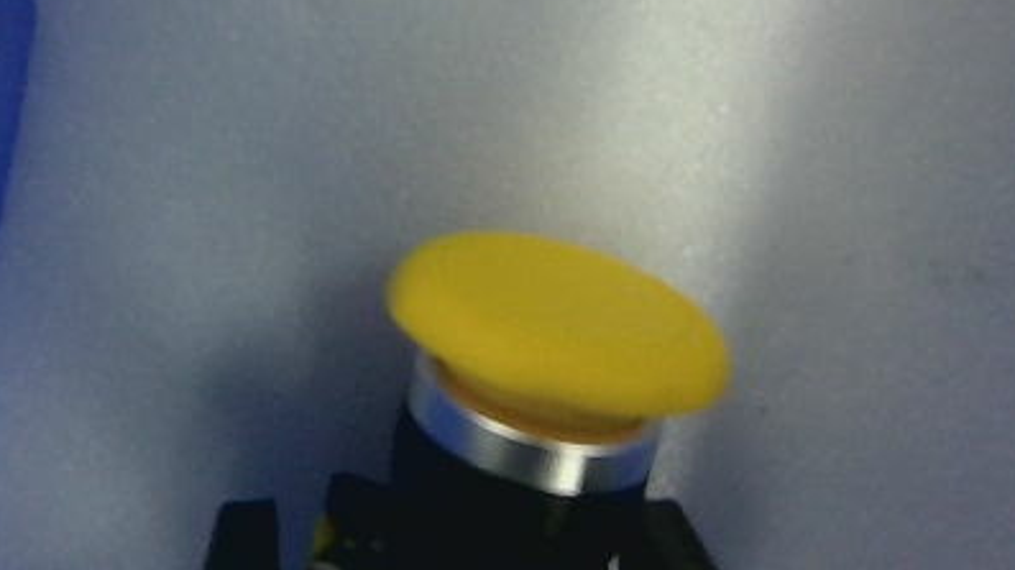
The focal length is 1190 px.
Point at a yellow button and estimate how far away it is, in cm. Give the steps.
Location: (545, 333)
Edges: (393, 283), (720, 392)
Size in the image = √((720 − 393)² + (392 − 283)²) = 345 px
Real size ≈ 4.0 cm
Distance = focal length × real size / size in the image = 1190 × 4.0 / 345 = 13.8 cm
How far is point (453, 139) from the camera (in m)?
0.153
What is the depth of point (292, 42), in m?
0.152
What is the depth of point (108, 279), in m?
0.160
